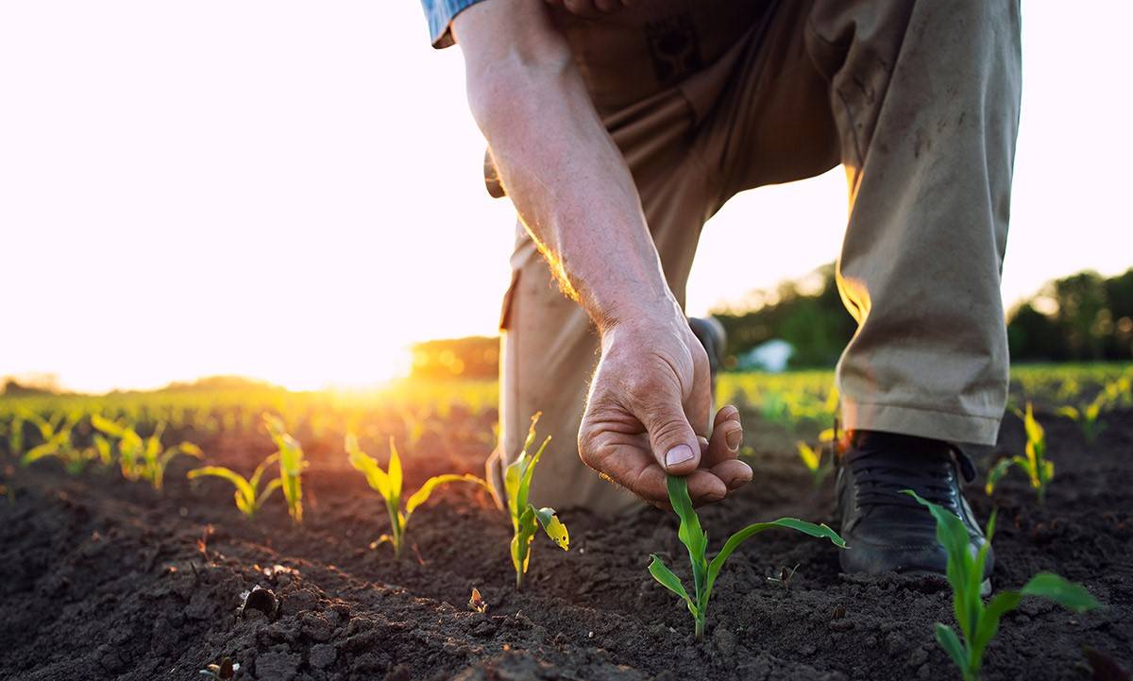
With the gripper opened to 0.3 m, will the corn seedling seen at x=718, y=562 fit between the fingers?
Yes
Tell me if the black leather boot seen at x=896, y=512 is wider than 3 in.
Yes
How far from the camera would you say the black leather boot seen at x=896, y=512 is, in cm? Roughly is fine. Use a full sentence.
From the lens, the black leather boot seen at x=896, y=512 is about 77 cm away.
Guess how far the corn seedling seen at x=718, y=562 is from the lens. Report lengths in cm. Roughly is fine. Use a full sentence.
From the lens, the corn seedling seen at x=718, y=562 is about 62 cm away.
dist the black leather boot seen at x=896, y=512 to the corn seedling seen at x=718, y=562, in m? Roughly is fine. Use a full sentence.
The segment joining the black leather boot seen at x=896, y=512 and the corn seedling seen at x=718, y=562 has a length of 0.23 m.
